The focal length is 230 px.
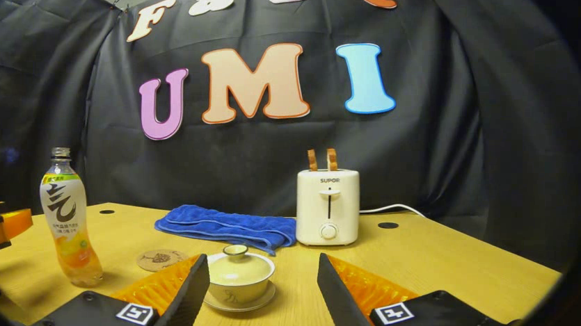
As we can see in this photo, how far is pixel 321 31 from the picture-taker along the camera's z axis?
2.439 feet

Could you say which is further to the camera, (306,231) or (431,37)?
(431,37)

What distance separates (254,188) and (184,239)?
0.358 m

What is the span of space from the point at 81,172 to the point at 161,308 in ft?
4.408

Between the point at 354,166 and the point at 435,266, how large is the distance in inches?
18.50

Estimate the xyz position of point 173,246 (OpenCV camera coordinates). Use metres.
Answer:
(-0.243, 0.203, 0.396)

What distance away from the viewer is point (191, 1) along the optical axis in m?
0.805

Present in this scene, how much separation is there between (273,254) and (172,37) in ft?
3.606

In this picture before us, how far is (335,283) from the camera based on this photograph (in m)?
0.106

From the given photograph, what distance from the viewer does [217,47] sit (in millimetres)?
760

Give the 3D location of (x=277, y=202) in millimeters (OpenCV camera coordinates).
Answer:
(-45, 159, 776)

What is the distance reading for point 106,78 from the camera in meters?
0.831

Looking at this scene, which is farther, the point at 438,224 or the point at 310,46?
the point at 310,46

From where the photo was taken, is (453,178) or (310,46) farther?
(310,46)

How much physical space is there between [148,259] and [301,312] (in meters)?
0.280

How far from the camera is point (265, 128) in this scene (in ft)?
2.478

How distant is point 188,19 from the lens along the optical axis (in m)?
0.795

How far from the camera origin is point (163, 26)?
0.815 meters

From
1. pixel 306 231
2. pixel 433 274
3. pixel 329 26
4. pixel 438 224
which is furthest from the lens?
pixel 329 26

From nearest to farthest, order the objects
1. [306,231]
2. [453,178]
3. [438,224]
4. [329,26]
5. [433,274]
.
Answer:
[433,274], [306,231], [438,224], [453,178], [329,26]

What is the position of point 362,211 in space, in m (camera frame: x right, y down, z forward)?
(0.248, 0.186, 0.715)

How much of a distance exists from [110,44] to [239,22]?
869 mm

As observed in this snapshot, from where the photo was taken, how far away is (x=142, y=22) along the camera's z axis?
844 millimetres
